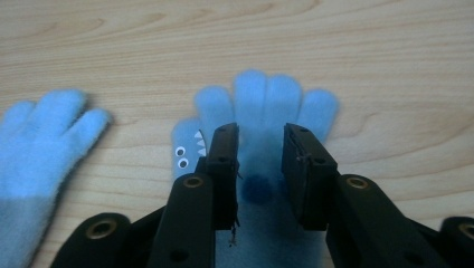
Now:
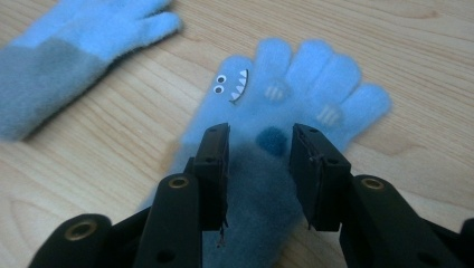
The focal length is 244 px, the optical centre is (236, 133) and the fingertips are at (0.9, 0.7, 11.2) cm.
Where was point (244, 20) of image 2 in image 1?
[166, 81]
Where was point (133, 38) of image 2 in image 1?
[68, 155]
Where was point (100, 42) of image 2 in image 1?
[33, 179]
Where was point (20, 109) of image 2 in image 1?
out of view
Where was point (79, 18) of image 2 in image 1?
out of view
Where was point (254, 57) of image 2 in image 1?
[198, 114]
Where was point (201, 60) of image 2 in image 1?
[148, 139]
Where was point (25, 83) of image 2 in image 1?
out of view
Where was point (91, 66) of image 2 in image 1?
[36, 209]
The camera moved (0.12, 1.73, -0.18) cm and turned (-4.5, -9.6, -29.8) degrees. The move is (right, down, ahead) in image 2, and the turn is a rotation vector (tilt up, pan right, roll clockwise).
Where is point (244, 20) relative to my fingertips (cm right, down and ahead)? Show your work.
In image 1: (166, 81)
Lens distortion: small
Corrected for the turn = (166, 81) rotated by (4.5, 9.6, 29.8) degrees = (245, 45)
Parallax in y = 45 - 20 = 25 px
Pixels from centre = 45 - 133 = -88 px
Depth = (focal length * move down - pixels from centre * move ahead) / parallax = (244 * 1.73 - (-88) * (-0.18)) / 25 = (422.12 - 15.84) / 25 = 406.28 / 25 = 16.3 cm
Right of the camera = (x - centre x) * depth / focal length = (244 - 236) * 16.3 / 244 = 0.5 cm
Down from the camera = (y - centre y) * depth / focal length = (20 - 133) * 16.3 / 244 = -7.5 cm
From the fingertips = (right, down, depth) - fingertips = (0.5, -7.5, 16.3) - (0.9, 0.7, 11.2) = (-0.4, -8.2, 5.1) cm
Between the fingers? no
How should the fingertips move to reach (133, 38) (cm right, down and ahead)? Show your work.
In image 1: (68, 155)
Lens distortion: small
Corrected for the turn = (68, 155) rotated by (4.5, 9.6, 29.8) degrees = (135, 66)
Parallax in y = 66 - 38 = 28 px
Pixels from centre = 66 - 133 = -67 px
Depth = (focal length * move down - pixels from centre * move ahead) / parallax = (244 * 1.73 - (-67) * (-0.18)) / 28 = (422.12 - 12.06) / 28 = 410.06 / 28 = 14.6 cm
Right of the camera = (x - centre x) * depth / focal length = (133 - 236) * 14.6 / 244 = -6.2 cm
Down from the camera = (y - centre y) * depth / focal length = (38 - 133) * 14.6 / 244 = -5.7 cm
From the fingertips = (right, down, depth) - fingertips = (-6.2, -5.7, 14.6) - (0.9, 0.7, 11.2) = (-7.1, -6.4, 3.4) cm
Between the fingers? no
